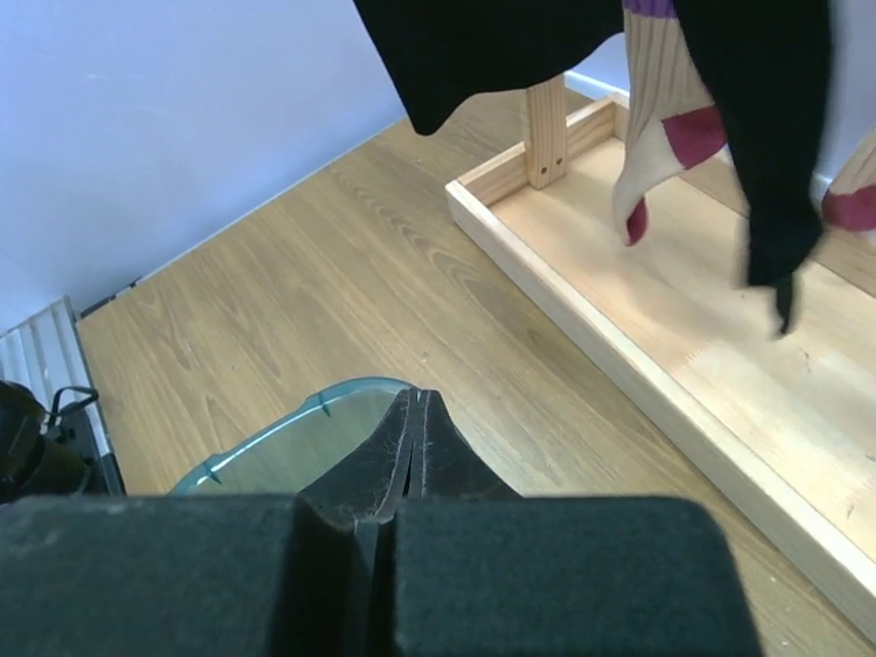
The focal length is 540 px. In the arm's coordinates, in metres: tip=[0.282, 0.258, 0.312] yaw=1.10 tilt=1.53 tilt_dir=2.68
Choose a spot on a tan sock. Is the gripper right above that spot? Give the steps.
Tan sock: at (674, 129)
Where the gripper would land: (518, 610)
Offset right in the image: about 0.155 m
Offset up in the image: about 0.272 m
Image right, in the arm's axes = (cos(yaw), sin(yaw)) = (cos(1.10), sin(1.10)) = (0.454, 0.891)
Image up, in the arm's axes = (-sin(yaw), cos(yaw)) = (-0.891, 0.454)
Move = offset right * image right + offset up * image up = 0.155 * (0.454, 0.891) + 0.272 * (-0.891, 0.454) = (-0.172, 0.262) m
New position = tip + move = (0.282, 0.258) + (-0.172, 0.262) = (0.110, 0.520) m
Length of the move = sqrt((-0.172)^2 + 0.262^2) = 0.313 m
Lined up (within 0.02 m)? 0.313 >= 0.02, so no
